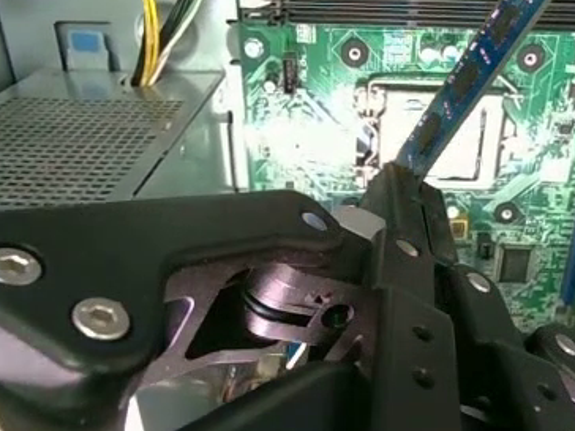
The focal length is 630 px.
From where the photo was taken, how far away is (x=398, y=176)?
15.7cm

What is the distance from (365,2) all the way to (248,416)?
0.711 feet

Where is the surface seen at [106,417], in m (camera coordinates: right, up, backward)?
(-0.021, -0.023, -0.073)

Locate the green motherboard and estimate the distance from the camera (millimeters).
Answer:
[329,79], 277 millimeters

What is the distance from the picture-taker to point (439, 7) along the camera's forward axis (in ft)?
0.831

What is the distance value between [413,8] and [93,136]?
0.440 feet

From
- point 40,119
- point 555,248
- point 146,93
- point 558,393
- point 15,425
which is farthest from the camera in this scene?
point 555,248

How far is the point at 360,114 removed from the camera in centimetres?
28.1

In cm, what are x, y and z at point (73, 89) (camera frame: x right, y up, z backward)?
(-8.9, 5.3, -27.7)

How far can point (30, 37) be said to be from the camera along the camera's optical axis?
0.298 m

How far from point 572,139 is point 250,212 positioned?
0.712ft

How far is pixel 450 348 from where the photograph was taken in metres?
0.091

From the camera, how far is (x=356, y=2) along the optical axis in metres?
0.257

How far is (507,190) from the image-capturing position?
0.953ft

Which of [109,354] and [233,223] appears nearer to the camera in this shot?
[109,354]

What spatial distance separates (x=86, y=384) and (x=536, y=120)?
9.85 inches

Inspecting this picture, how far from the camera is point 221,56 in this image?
0.950 feet

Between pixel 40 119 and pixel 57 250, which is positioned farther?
pixel 40 119
